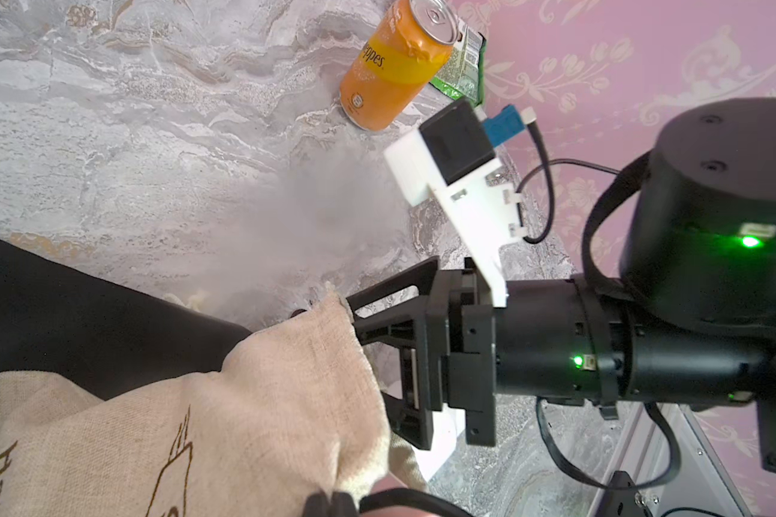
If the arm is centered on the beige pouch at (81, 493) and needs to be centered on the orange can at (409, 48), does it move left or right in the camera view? Right
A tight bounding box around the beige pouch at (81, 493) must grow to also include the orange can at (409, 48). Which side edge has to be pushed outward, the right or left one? Right
